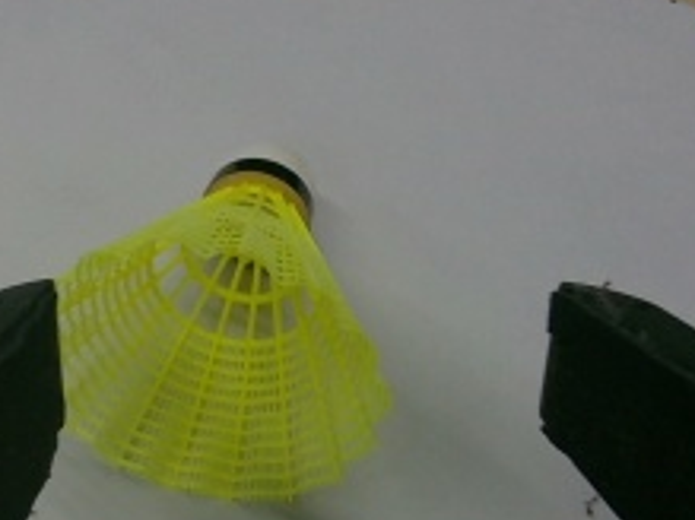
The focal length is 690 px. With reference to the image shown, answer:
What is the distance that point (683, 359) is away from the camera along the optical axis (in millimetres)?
81

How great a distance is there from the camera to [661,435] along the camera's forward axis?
8.3 centimetres

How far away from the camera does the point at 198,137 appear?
19.9 cm

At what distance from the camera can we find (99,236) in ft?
0.572

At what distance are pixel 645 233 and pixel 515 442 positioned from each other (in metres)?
0.078

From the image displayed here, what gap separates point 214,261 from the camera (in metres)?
0.165

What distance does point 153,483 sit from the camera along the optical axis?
140mm

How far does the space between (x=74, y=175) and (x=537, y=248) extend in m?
0.128

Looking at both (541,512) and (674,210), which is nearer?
(541,512)

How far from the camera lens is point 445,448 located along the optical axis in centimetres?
15.7

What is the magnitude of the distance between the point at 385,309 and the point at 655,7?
0.170 meters

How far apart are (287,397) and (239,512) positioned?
0.087ft

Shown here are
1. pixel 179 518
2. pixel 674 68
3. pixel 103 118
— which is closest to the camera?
pixel 179 518

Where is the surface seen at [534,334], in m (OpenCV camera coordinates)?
(0.045, 0.019, 0.179)

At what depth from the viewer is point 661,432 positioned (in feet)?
0.271

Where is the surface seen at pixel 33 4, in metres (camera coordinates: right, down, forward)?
(-0.106, -0.087, 0.223)

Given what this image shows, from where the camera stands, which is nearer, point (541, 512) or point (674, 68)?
point (541, 512)
